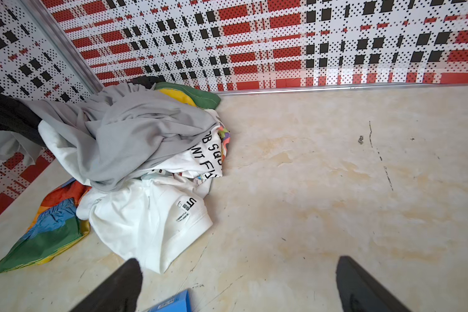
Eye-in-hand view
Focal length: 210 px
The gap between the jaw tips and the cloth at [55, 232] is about 44.0 cm.
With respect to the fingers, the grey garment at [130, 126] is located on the left.
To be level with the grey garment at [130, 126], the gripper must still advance 25.8 cm.
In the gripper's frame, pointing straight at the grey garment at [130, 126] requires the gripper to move down.
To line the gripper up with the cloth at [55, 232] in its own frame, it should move 32.7 cm left and 20.1 cm down.
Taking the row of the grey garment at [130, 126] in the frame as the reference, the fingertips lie below it.
